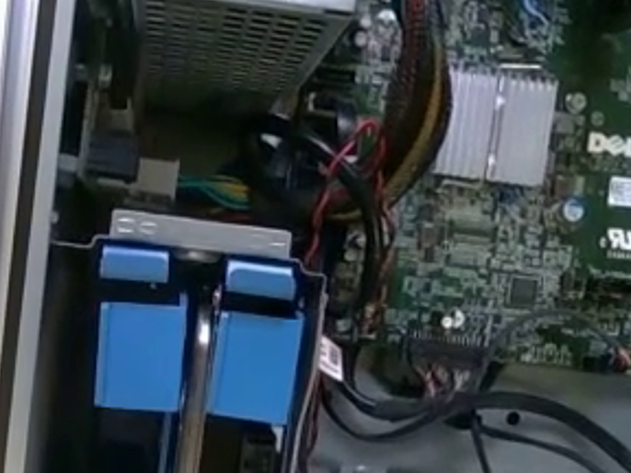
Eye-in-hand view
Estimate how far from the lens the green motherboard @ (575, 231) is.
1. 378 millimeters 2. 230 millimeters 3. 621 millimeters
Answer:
1
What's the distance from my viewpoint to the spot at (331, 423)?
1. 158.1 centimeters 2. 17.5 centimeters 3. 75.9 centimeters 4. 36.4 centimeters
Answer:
4
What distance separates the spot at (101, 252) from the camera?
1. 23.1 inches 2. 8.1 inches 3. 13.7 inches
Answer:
2
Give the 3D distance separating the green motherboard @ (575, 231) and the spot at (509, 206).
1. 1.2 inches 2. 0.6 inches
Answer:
1
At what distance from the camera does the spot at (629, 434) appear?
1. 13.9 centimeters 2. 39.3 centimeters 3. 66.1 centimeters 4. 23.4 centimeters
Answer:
2
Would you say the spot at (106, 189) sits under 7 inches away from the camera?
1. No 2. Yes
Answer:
1
